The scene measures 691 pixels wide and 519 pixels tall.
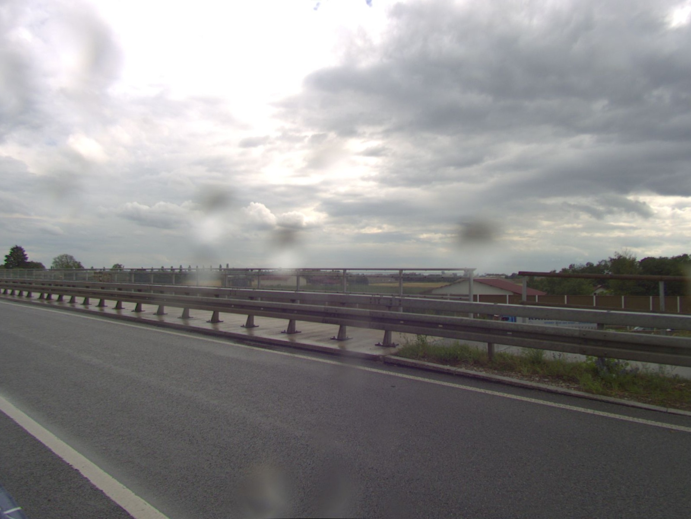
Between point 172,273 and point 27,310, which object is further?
point 172,273

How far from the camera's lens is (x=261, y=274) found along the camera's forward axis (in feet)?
47.0

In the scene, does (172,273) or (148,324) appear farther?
(172,273)

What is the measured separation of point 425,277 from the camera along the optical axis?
10.6 meters

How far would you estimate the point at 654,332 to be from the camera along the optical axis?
4951 millimetres

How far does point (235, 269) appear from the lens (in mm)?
15011

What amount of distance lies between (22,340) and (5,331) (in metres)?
1.79

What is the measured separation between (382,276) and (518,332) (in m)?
5.70

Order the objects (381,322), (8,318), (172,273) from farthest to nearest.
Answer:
(172,273) → (8,318) → (381,322)

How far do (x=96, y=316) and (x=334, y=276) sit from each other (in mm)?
7357

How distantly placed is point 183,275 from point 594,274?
561 inches

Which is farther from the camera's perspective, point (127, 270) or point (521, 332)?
point (127, 270)

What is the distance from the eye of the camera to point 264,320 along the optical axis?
10.9 meters

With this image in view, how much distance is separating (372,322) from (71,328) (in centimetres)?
760

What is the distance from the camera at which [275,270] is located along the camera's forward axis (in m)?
13.7

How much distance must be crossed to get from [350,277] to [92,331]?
6541 millimetres

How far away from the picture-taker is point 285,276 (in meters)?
13.5

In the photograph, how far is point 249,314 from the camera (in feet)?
30.1

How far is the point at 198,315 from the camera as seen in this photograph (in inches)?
485

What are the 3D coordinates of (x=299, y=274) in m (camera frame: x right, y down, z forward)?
(-1.42, 0.45, 13.10)

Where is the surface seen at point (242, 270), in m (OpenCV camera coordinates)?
(-3.58, 0.39, 14.80)

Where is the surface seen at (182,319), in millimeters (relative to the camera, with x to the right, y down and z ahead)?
(-4339, 1551, 11208)

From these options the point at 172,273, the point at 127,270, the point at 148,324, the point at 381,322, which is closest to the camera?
the point at 381,322
